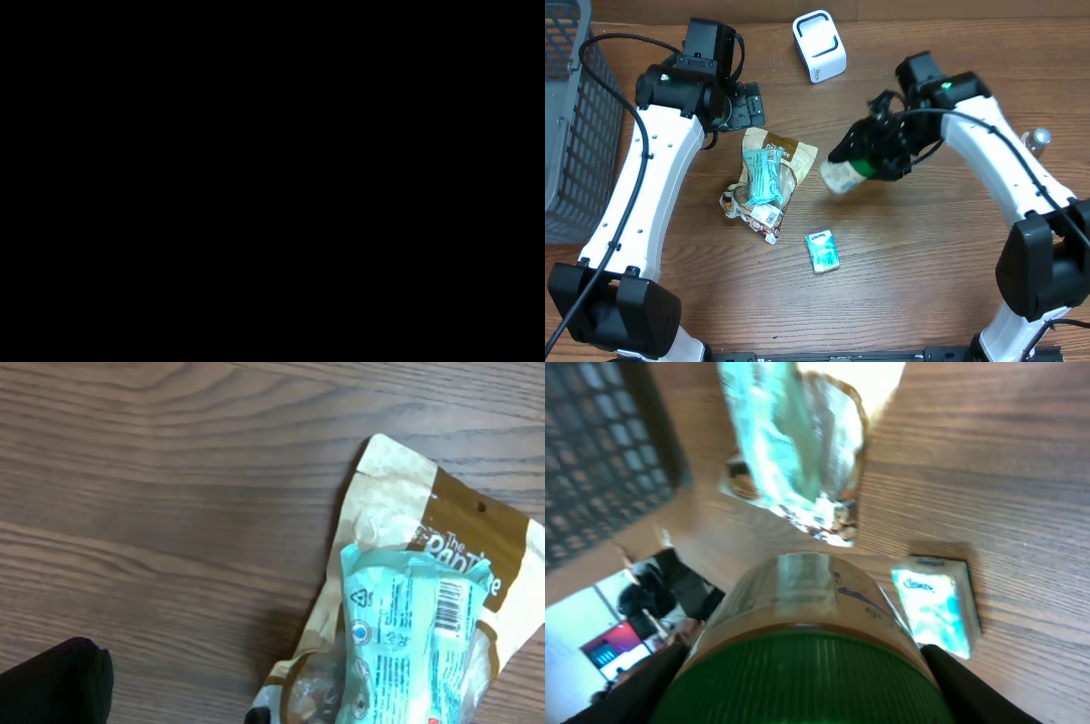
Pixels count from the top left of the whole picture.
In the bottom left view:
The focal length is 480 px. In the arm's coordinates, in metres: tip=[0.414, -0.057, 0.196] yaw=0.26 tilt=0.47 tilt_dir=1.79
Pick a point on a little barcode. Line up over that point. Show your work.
Little barcode: pixel (446, 606)
Spot straight below the gripper: (322, 558)
Gap right in the picture: about 0.064 m
Gap up in the picture: about -0.018 m
Picture right, in the arm's axes = (cos(yaw), sin(yaw)) = (cos(0.26), sin(0.26)) = (0.966, 0.257)
Picture up, in the arm's axes = (-sin(yaw), cos(yaw)) = (-0.257, 0.966)
Move = gap right * picture right + gap up * picture up = 0.064 * (0.966, 0.257) + (-0.018) * (-0.257, 0.966) = (0.066, -0.001) m
Goal = tip + move = (0.414, -0.057) + (0.066, -0.001) = (0.480, -0.058) m
Distance to move = sqrt(0.066^2 + (-0.001)^2) = 0.066 m
Lined up to begin with (within 0.02 m)? 0.066 >= 0.02, so no
